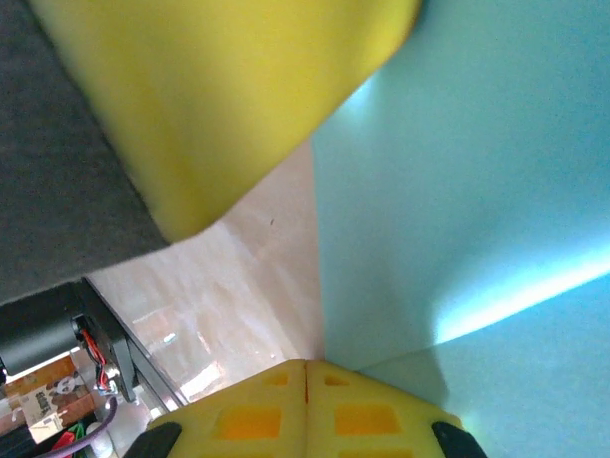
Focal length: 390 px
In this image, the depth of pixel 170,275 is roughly 15.0 cm.
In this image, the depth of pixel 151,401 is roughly 26.6 cm.
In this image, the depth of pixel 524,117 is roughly 4.4 cm.
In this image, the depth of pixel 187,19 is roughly 2.7 cm.
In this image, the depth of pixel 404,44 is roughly 5.2 cm.
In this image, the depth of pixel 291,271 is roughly 8.9 cm.
